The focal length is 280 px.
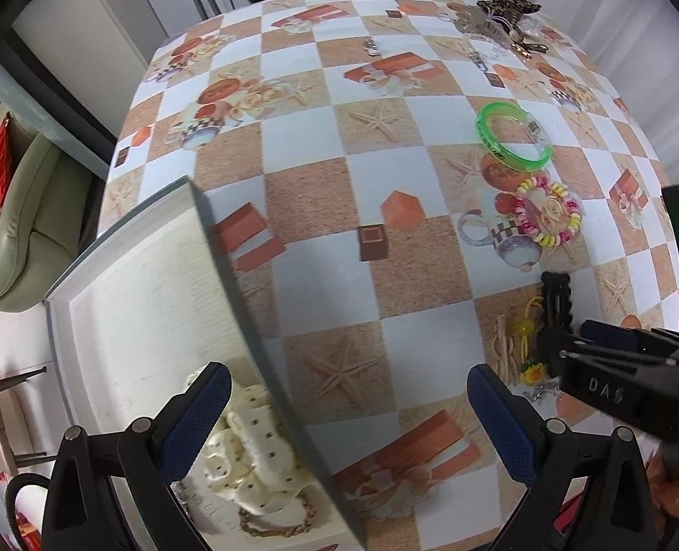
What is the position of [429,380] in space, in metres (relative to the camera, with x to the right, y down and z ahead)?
(0.059, 0.069, 0.172)

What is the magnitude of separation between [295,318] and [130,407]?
169mm

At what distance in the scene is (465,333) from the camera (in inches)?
6.95

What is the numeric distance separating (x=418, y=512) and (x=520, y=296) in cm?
17.8

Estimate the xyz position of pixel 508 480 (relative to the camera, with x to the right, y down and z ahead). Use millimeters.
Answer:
(128, 156, 146)

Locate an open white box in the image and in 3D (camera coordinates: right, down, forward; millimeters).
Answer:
(128, 299), at (-181, 19, 195)

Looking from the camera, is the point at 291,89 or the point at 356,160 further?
the point at 291,89

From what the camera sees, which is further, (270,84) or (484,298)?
(270,84)

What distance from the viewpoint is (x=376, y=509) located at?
15.2 centimetres

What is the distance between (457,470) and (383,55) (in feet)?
1.293

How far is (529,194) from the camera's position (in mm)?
196

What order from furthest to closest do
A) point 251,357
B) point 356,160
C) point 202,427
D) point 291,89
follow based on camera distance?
point 291,89
point 356,160
point 251,357
point 202,427

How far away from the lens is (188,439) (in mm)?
70

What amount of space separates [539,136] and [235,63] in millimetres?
348

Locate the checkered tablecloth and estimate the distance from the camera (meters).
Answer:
[326,291], 0.190 meters

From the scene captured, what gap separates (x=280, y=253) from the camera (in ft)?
0.651

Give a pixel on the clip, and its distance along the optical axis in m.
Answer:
[557,308], 0.165 m

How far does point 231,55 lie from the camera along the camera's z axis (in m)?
0.261

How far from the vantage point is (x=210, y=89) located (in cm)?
24.8

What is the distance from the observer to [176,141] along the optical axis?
0.766 feet

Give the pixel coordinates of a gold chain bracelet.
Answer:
(275, 521)
